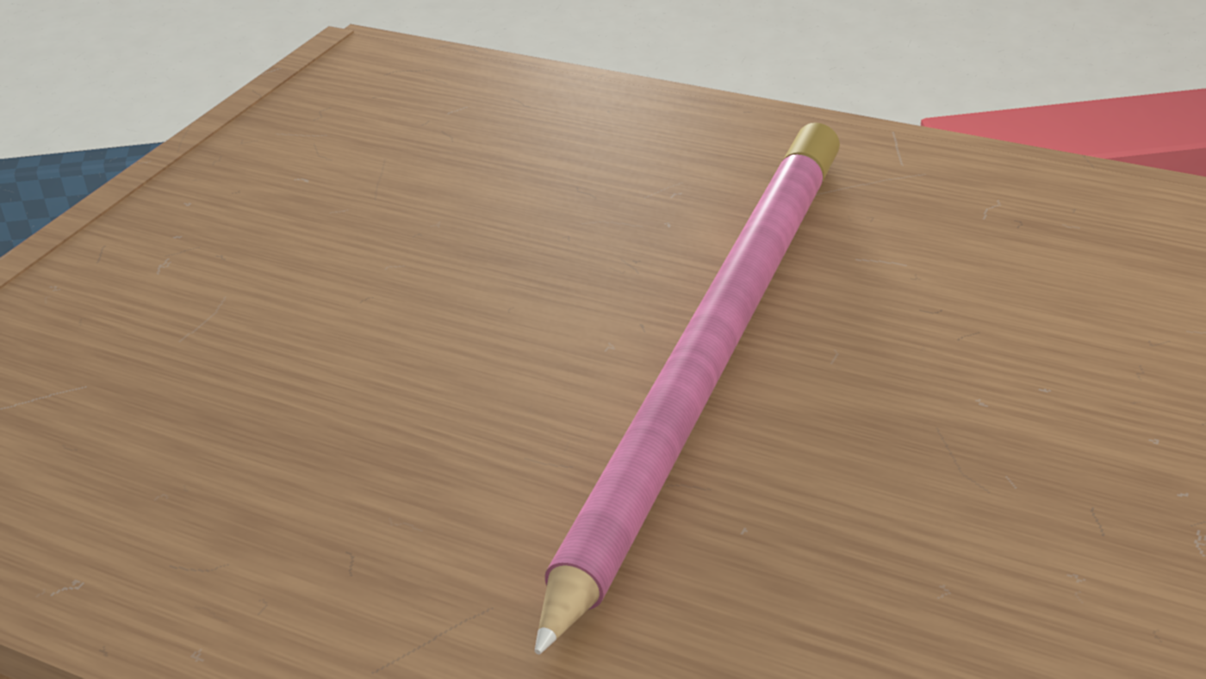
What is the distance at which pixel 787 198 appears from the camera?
0.26 m

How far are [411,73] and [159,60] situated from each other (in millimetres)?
3481

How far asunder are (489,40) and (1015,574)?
3.50 meters

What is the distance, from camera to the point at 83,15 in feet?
12.61

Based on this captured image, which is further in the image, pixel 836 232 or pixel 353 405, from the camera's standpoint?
pixel 836 232

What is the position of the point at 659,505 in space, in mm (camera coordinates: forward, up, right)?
(212, -22, 8)

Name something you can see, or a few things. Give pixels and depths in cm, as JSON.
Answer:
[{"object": "pen", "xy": [680, 391], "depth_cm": 22.0}]

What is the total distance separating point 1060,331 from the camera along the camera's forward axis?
0.785 ft

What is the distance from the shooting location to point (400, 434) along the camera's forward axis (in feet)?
0.75

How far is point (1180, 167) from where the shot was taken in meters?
1.63

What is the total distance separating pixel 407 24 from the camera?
12.139 feet

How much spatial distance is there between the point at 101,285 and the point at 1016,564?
155 millimetres

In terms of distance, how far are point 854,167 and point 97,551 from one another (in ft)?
0.48

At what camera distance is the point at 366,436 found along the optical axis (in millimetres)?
228

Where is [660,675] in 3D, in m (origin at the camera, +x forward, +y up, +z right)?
(0.188, -0.040, 0.007)

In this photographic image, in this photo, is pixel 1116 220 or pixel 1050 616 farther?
pixel 1116 220

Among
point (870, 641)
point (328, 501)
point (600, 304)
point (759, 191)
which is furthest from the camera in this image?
point (759, 191)

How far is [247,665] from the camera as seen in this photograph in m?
0.19
